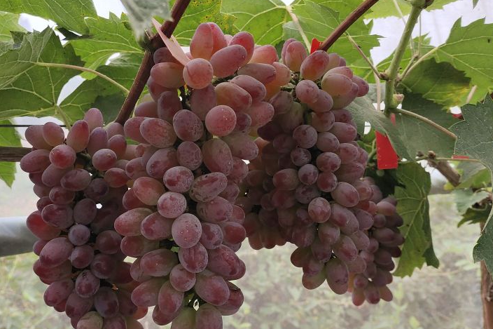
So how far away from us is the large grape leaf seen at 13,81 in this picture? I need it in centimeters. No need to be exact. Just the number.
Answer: 52
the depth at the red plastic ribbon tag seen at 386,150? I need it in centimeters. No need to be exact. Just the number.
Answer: 55
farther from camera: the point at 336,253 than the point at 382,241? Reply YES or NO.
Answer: NO
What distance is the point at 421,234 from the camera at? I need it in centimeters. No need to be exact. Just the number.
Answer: 64
